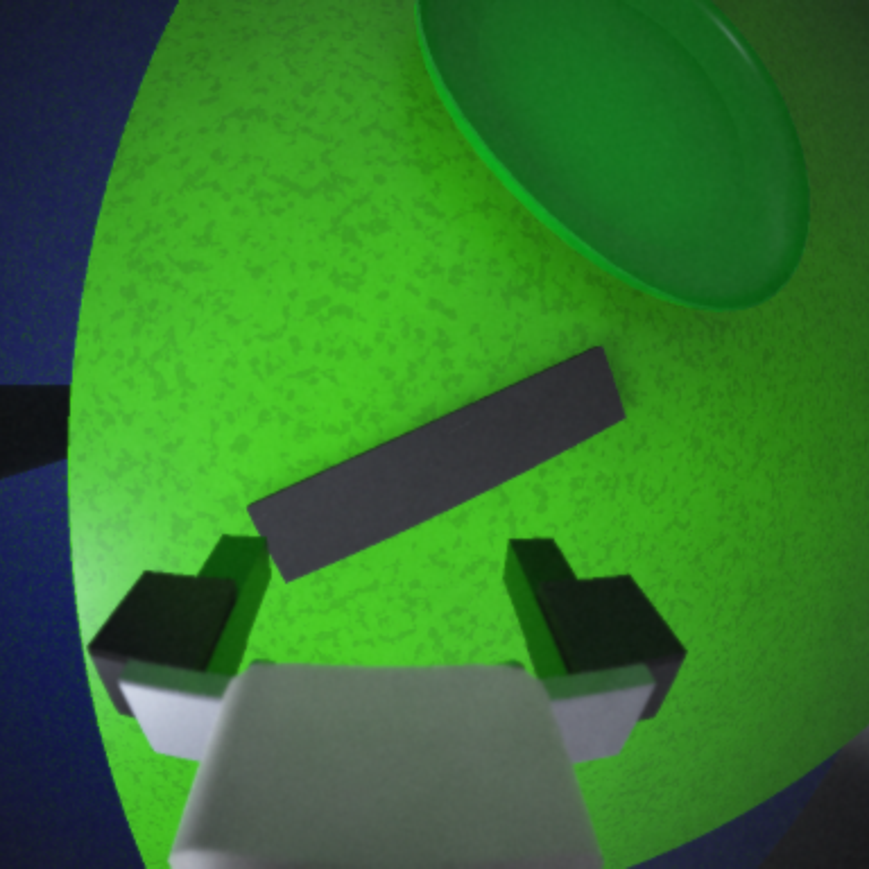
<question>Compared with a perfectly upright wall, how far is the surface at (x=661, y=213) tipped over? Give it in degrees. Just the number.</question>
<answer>90</answer>
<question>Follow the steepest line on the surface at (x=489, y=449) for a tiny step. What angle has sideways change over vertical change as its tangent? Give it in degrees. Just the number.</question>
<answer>90</answer>
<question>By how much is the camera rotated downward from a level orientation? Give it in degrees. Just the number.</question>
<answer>75</answer>
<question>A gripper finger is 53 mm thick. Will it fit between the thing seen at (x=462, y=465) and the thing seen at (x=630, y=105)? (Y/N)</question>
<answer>N</answer>
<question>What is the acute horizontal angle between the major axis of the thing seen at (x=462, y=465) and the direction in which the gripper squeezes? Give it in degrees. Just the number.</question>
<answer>24</answer>
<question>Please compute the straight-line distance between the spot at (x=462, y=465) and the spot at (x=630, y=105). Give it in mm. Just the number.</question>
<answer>203</answer>
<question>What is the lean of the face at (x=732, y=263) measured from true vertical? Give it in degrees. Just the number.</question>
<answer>65</answer>
